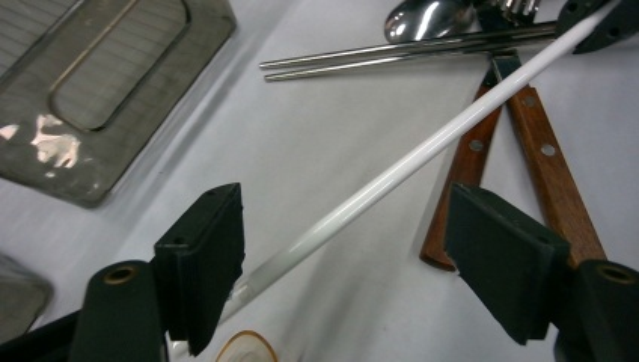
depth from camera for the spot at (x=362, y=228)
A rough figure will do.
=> 0.16 metres.
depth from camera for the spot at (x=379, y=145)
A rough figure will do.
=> 0.18 metres.
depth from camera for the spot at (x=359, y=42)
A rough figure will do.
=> 0.20 metres.
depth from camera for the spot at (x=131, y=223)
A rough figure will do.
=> 0.17 metres.
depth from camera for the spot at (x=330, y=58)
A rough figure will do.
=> 0.20 metres.
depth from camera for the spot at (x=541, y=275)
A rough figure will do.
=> 0.06 metres.
